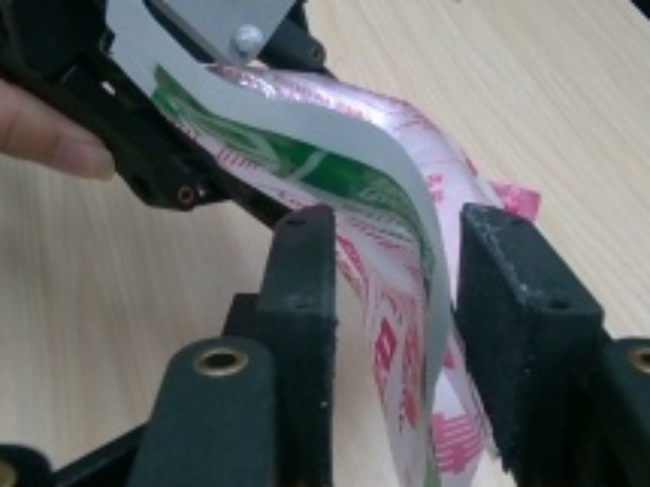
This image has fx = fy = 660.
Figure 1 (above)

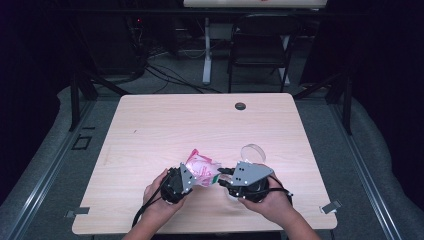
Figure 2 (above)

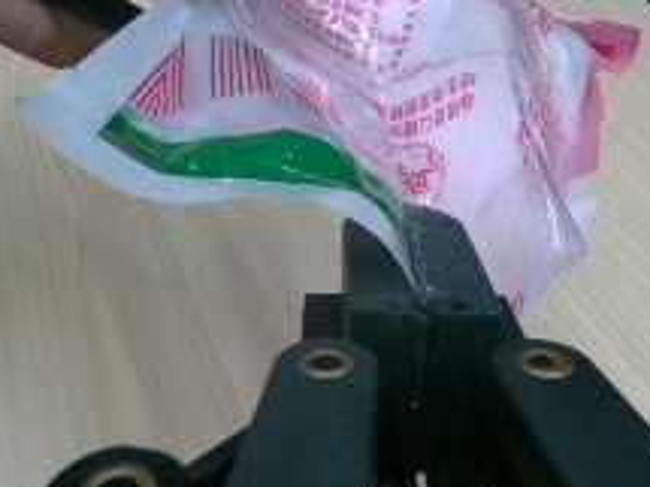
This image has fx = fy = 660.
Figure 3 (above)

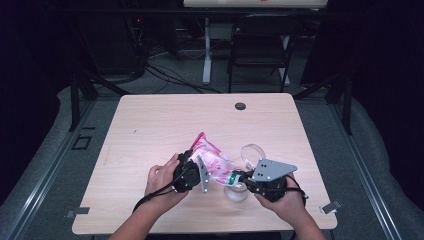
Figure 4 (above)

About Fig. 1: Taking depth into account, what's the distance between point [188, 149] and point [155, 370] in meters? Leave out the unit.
0.111
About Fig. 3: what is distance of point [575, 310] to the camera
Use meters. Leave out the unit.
0.335
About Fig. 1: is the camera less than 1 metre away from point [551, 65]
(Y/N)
Y
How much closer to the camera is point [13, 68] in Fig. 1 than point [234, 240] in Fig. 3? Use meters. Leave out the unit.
0.155
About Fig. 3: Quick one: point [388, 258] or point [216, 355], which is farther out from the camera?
point [216, 355]
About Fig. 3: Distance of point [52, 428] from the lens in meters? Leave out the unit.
0.257
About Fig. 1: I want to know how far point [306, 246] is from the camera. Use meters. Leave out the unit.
0.092
